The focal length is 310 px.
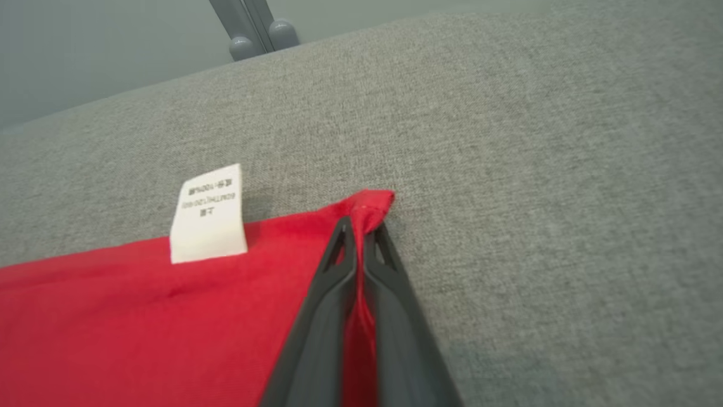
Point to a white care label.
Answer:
(208, 215)

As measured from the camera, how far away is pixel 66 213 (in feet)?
0.432

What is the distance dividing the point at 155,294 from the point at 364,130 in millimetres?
98

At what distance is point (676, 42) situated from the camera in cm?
13.9

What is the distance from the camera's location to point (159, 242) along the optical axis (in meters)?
0.115

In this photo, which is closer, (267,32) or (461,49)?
(461,49)

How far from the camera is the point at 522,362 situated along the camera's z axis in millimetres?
82

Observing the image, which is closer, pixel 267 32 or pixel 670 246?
pixel 670 246

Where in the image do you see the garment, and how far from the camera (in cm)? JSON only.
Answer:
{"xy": [133, 327], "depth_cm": 9.7}

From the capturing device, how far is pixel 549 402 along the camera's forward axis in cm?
7.7

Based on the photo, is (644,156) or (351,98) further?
(351,98)

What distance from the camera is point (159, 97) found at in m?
0.173

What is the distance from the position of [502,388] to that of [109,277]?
13.0 centimetres

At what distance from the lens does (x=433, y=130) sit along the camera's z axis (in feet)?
0.416

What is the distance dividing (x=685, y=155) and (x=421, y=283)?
10.3 centimetres

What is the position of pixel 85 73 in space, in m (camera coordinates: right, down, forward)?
(-0.394, -0.187, 0.415)

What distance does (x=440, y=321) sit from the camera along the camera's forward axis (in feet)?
0.293

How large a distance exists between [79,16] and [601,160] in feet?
1.787

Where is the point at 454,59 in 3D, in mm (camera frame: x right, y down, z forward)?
(45, -69, 150)
